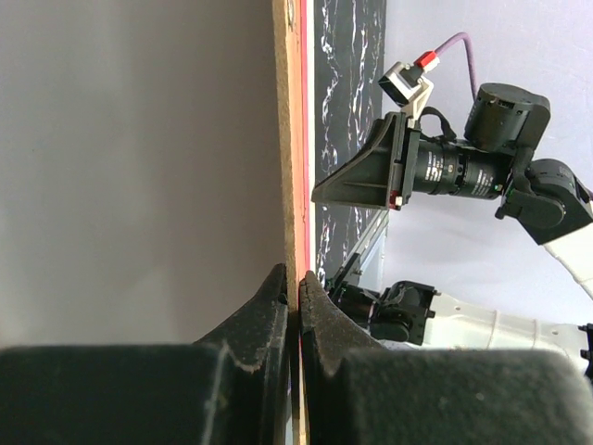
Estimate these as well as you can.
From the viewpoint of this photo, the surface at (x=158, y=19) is 22.2 cm away.
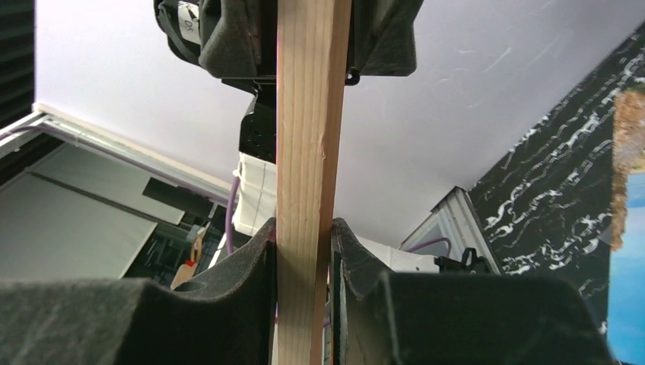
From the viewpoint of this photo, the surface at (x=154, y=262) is 307.4 cm away.
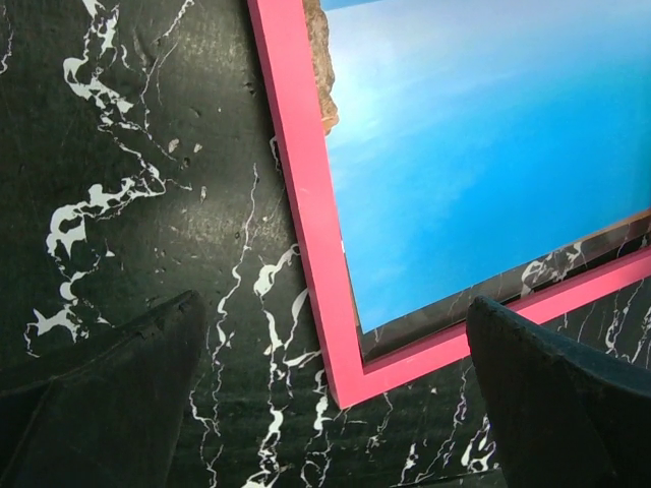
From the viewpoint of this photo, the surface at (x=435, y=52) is 25.2 cm away.
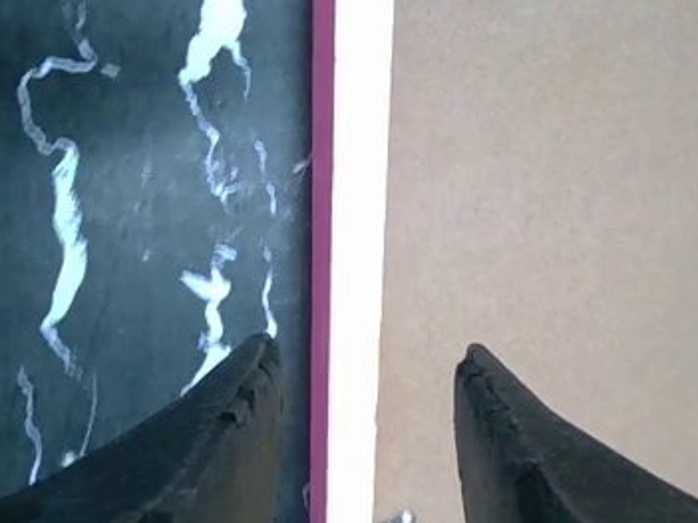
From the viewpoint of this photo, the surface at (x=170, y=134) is 21.7 cm away.
